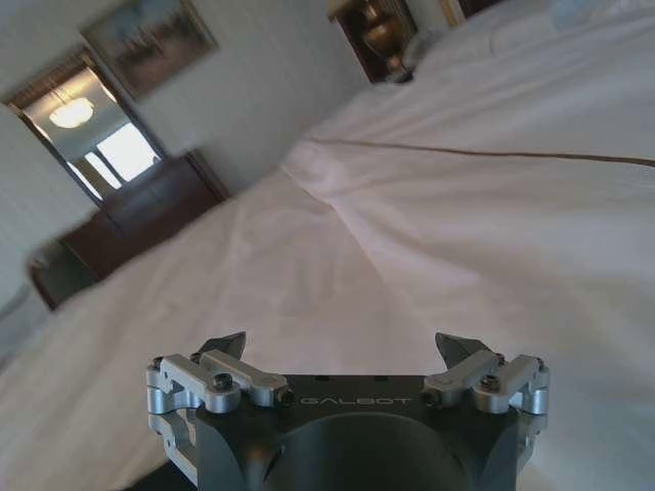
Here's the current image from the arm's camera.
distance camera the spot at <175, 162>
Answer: 2.90 m
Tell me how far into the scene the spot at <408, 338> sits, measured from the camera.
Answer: 0.35 m
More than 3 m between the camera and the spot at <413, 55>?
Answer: No
